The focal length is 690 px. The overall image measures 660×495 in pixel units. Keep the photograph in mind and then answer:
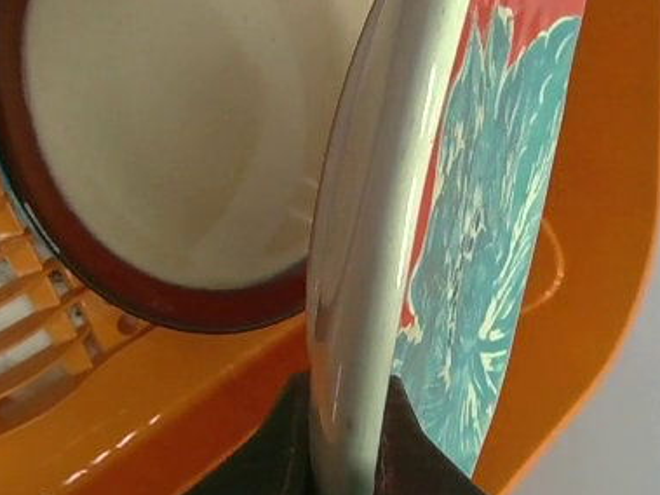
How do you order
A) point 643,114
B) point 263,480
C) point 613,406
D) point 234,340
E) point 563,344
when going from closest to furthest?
point 263,480 < point 643,114 < point 563,344 < point 234,340 < point 613,406

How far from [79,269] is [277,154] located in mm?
105

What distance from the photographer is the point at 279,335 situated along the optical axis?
357 millimetres

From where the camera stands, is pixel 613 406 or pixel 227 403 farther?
pixel 613 406

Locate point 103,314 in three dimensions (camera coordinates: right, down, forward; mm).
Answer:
(-94, 28, 291)

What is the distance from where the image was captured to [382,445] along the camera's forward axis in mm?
95

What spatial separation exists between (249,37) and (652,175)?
18.4 centimetres

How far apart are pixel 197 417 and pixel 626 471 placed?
8.68 inches

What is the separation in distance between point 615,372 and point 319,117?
0.218 metres

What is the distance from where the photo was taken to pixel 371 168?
84mm

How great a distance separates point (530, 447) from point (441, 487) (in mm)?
215

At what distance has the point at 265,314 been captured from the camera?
304mm

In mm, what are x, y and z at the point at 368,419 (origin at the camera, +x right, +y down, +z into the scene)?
(5, 23, 89)

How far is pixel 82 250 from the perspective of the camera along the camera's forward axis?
24.9 cm

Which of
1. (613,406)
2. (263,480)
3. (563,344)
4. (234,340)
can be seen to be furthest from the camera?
(613,406)

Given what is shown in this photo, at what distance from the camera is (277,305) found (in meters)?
0.309

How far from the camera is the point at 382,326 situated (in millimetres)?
86

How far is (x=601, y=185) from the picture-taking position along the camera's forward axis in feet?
1.027

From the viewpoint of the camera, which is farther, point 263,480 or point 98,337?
point 98,337

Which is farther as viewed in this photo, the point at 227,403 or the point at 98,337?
the point at 227,403

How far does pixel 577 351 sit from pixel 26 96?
0.246 meters

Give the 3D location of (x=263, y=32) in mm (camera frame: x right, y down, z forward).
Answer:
(-27, -91, 298)

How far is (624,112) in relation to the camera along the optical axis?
0.292 metres
